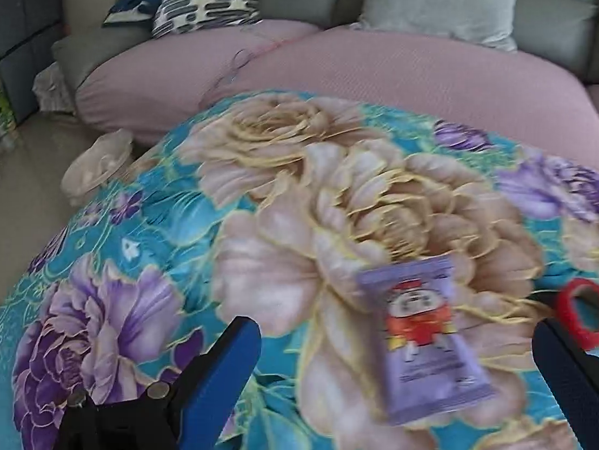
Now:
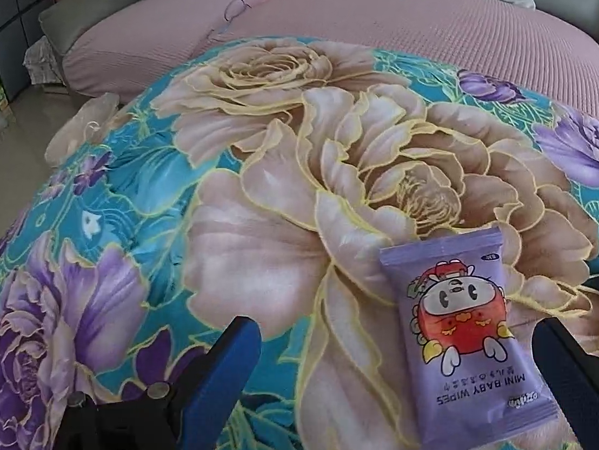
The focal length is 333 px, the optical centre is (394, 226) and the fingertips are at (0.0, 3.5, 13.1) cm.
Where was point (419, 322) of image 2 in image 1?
[386, 323]
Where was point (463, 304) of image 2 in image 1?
[418, 309]
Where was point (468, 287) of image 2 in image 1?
[423, 297]
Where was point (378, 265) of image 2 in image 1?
[360, 283]
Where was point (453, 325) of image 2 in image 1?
[411, 325]
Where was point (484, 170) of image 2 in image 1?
[448, 210]
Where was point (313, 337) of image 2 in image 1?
[311, 335]
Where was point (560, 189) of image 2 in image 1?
[514, 223]
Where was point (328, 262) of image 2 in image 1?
[323, 282]
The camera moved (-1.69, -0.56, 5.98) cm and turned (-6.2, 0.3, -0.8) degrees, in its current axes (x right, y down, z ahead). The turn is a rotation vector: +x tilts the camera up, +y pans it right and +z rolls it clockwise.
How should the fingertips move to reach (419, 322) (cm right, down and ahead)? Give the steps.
In image 1: (386, 323)
Lens distortion: small
Corrected for the turn = (386, 323) rotated by (6.2, -0.3, 0.8) degrees = (383, 285)
Parallax in y = 285 - 322 = -37 px
Pixels from centre = 285 - 226 = 59 px
Depth = (focal length * move down - pixels from centre * move ahead) / parallax = (333 * (-0.56) - 59 * 5.98) / (-37) = (-186.48 - 352.82) / (-37) = -539.3 / (-37) = 14.6 cm
Right of the camera = (x - centre x) * depth / focal length = (419 - 394) * 14.6 / 333 = 1.1 cm
Down from the camera = (y - centre y) * depth / focal length = (322 - 226) * 14.6 / 333 = 4.2 cm
From the fingertips = (right, down, depth) - fingertips = (1.1, 4.2, 14.6) - (0.0, 3.5, 13.1) = (1.1, 0.7, 1.5) cm
Would closing now pinch that exact spot? maybe
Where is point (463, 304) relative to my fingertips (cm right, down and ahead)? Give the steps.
In image 1: (418, 309)
Lens distortion: small
Corrected for the turn = (418, 309) rotated by (6.2, -0.3, 0.8) degrees = (415, 272)
Parallax in x = 415 - 463 = -48 px
Pixels from centre = 415 - 394 = 21 px
Depth = (focal length * move right - pixels from centre * move ahead) / parallax = (333 * (-1.69) - 21 * 5.98) / (-48) = (-562.77 - 125.58) / (-48) = -688.35 / (-48) = 14.3 cm
Right of the camera = (x - centre x) * depth / focal length = (463 - 394) * 14.3 / 333 = 3.0 cm
Down from the camera = (y - centre y) * depth / focal length = (304 - 226) * 14.3 / 333 = 3.3 cm
From the fingertips = (right, down, depth) - fingertips = (3.0, 3.3, 14.3) - (0.0, 3.5, 13.1) = (3.0, -0.2, 1.2) cm
Would closing now pinch that exact spot? maybe
